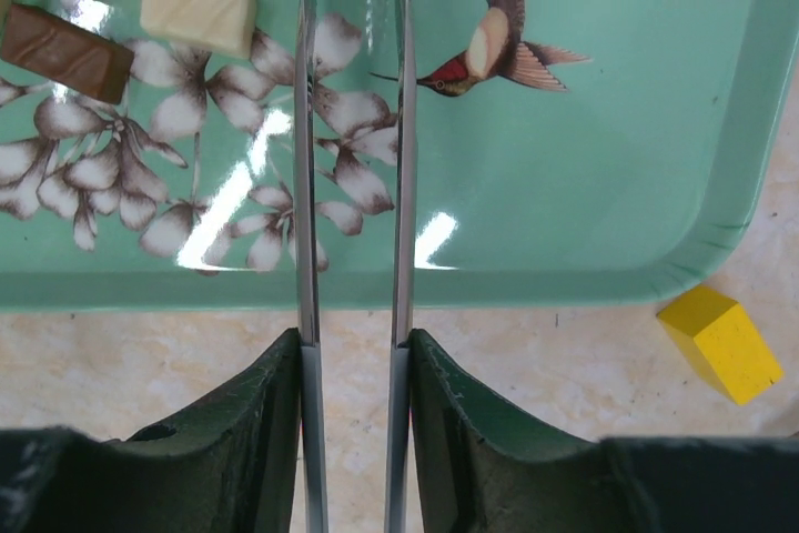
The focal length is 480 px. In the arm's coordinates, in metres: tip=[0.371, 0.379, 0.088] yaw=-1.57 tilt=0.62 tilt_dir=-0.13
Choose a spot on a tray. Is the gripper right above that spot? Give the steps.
Tray: at (84, 204)
Going straight down, the gripper lands at: (347, 283)
Gap right in the image ≈ -0.103 m
Gap up in the image ≈ 0.034 m
Image right, in the arm's axes = (cos(yaw), sin(yaw)) = (cos(-1.57), sin(-1.57)) = (0.001, -1.000)
Image up, in the arm's axes = (-sin(yaw), cos(yaw)) = (1.000, 0.001)
Move = gap right * image right + gap up * image up = -0.103 * (0.001, -1.000) + 0.034 * (1.000, 0.001) = (0.034, 0.103) m
New position = tip + move = (0.371, 0.379) + (0.034, 0.103) = (0.405, 0.482) m
Distance to move = sqrt(0.034^2 + 0.103^2) = 0.108 m
Lined up (within 0.02 m)? 0.108 >= 0.02, so no
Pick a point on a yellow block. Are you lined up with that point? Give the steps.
Yellow block: at (705, 321)
Going straight down, the gripper lands at: (347, 283)
Gap right in the image ≈ 0.157 m
Gap up in the image ≈ -0.016 m
Image right, in the arm's axes = (cos(yaw), sin(yaw)) = (cos(-1.57), sin(-1.57)) = (0.001, -1.000)
Image up, in the arm's axes = (-sin(yaw), cos(yaw)) = (1.000, 0.001)
Move = gap right * image right + gap up * image up = 0.157 * (0.001, -1.000) + (-0.016) * (1.000, 0.001) = (-0.016, -0.157) m
New position = tip + move = (0.371, 0.379) + (-0.016, -0.157) = (0.355, 0.222) m
Distance to move = sqrt((-0.016)^2 + (-0.157)^2) = 0.158 m
Lined up (within 0.02 m)? 0.158 >= 0.02, so no
